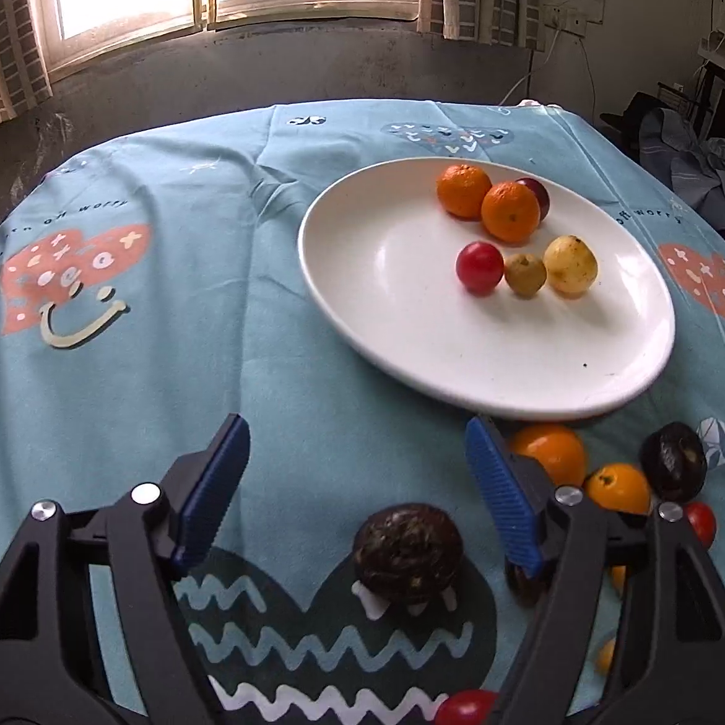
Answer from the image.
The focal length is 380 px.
Does the red tomato located at (478,263) miss out on being the less distant of it and the dark purple fruit located at (409,548) from the lens?
Yes
If a depth cutoff kept only the closer of the dark purple fruit located at (409,548) and the red tomato located at (478,263), would the dark purple fruit located at (409,548) be kept?
Yes
